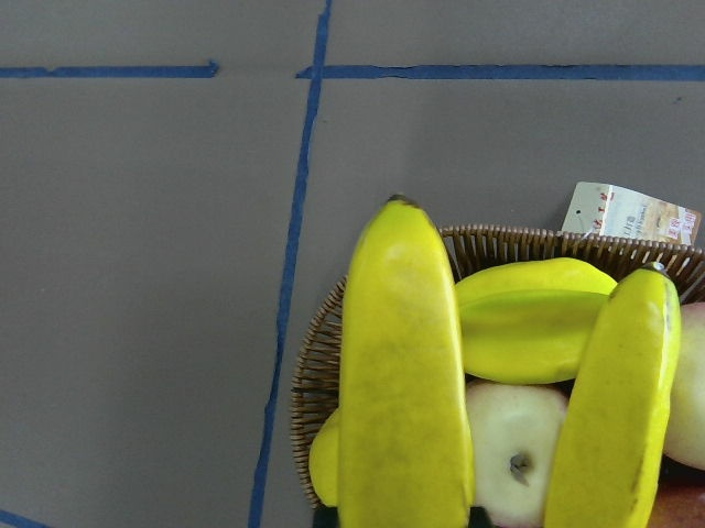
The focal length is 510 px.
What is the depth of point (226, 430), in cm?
39.0
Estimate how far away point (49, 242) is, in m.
0.455
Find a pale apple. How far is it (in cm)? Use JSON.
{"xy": [512, 451], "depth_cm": 25.4}
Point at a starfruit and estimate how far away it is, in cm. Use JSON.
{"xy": [529, 320], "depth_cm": 26.6}
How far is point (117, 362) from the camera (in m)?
0.424
